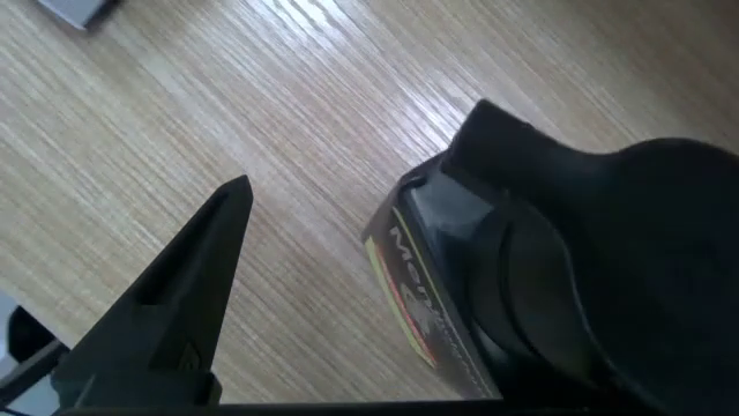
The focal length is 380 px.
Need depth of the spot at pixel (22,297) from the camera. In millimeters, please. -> 179 millimeters
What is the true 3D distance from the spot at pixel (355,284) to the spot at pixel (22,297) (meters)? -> 0.159 meters
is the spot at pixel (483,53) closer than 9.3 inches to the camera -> yes
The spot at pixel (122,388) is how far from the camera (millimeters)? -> 62 millimeters
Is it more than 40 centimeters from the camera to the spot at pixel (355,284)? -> no
